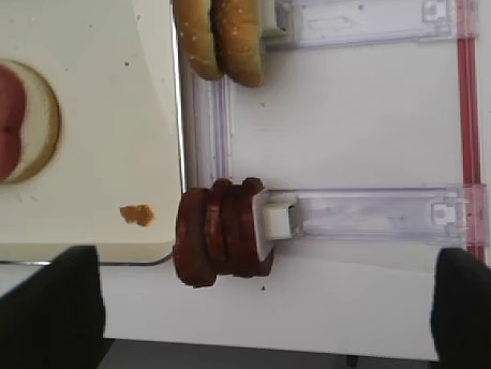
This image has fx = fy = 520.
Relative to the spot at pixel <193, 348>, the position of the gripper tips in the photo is higher.
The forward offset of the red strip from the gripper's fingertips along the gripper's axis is 204 mm.
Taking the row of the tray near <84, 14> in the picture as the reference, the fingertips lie below it.
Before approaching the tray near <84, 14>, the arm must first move 134 mm left and 20 mm up.
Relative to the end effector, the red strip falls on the right.
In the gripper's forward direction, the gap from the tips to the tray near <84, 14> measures 297 mm.
